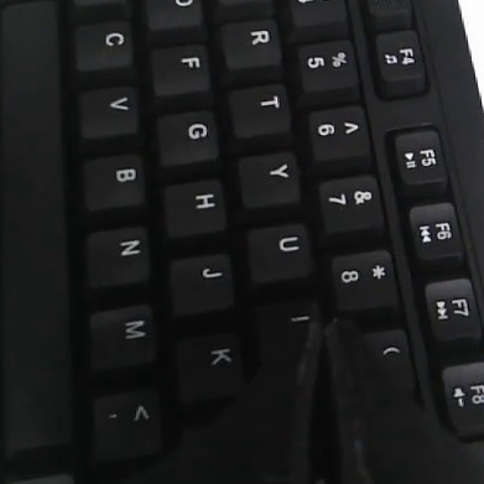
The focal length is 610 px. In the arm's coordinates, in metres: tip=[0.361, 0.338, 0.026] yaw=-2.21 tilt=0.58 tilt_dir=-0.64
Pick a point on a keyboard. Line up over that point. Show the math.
Keyboard: pixel (190, 140)
Going straight down, the gripper lands at: (318, 394)
Gap right in the image ~ -0.033 m
Gap up in the image ~ 0.061 m
Image right, in the arm's axes = (cos(yaw), sin(yaw)) = (cos(-2.21), sin(-2.21)) = (-0.597, -0.803)
Image up, in the arm's axes = (-sin(yaw), cos(yaw)) = (0.803, -0.597)
Move = gap right * image right + gap up * image up = -0.033 * (-0.597, -0.803) + 0.061 * (0.803, -0.597) = (0.069, -0.010) m
Target = tip + move = (0.361, 0.338) + (0.069, -0.010) = (0.430, 0.328) m
Length of the move = sqrt(0.069**2 + (-0.010)**2) = 0.070 m
Lined up already (within 0.02 m)? 0.070 >= 0.02, so no
